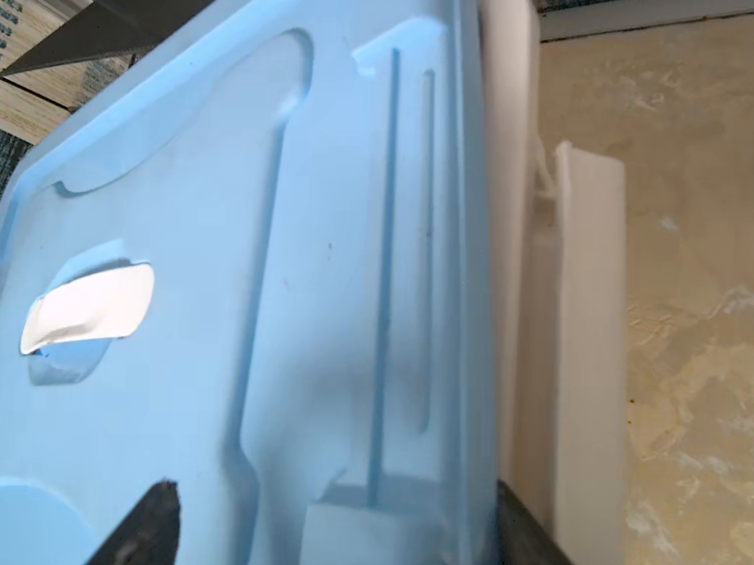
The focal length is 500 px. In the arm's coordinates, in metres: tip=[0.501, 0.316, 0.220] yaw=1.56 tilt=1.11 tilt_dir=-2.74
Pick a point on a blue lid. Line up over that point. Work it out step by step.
Blue lid: pixel (274, 160)
Going straight down, the gripper lands at: (322, 517)
Gap right in the picture ≈ -0.017 m
Gap up in the picture ≈ 0.085 m
Picture right, in the arm's axes = (cos(yaw), sin(yaw)) = (cos(1.56), sin(1.56)) = (0.011, 1.000)
Picture up, in the arm's axes = (-sin(yaw), cos(yaw)) = (-1.000, 0.011)
Move = gap right × picture right + gap up × picture up = -0.017 × (0.011, 1.000) + 0.085 × (-1.000, 0.011) = (-0.085, -0.016) m
Target = tip + move = (0.501, 0.316) + (-0.085, -0.016) = (0.416, 0.300) m
Length of the move = √((-0.085)² + (-0.016)²) = 0.086 m
Already lined up (within 0.02 m)? 0.086 ≥ 0.02, so no
